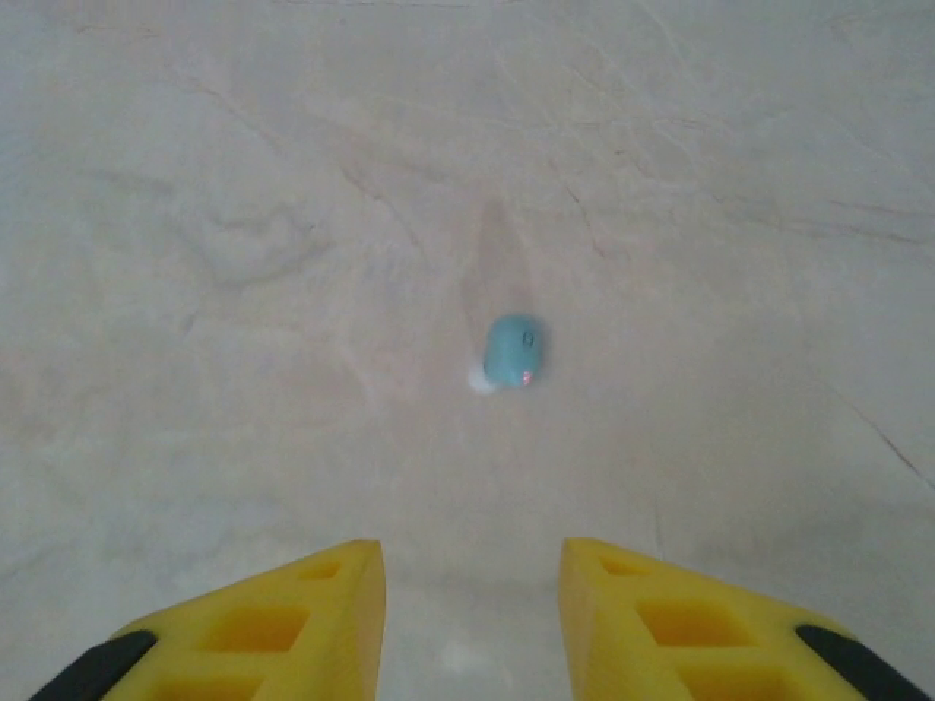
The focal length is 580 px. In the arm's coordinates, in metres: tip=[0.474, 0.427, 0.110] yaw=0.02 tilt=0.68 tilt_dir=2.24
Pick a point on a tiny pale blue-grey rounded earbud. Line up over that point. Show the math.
Tiny pale blue-grey rounded earbud: pixel (512, 352)
Going straight down, the gripper lands at: (597, 486)
Offset right in the picture: about -0.021 m
Offset up in the picture: about 0.039 m
Picture right, in the arm's axes = (cos(yaw), sin(yaw)) = (cos(0.02), sin(0.02)) = (1.000, 0.020)
Picture up, in the arm's axes = (-sin(yaw), cos(yaw)) = (-0.020, 1.000)
Move = offset right * picture right + offset up * picture up = -0.021 * (1.000, 0.020) + 0.039 * (-0.020, 1.000) = (-0.022, 0.039) m
New position = tip + move = (0.474, 0.427) + (-0.022, 0.039) = (0.452, 0.466) m
Distance to move = sqrt((-0.022)^2 + 0.039^2) = 0.045 m
Lined up before moving (within 0.02 m)? 0.045 >= 0.02, so no
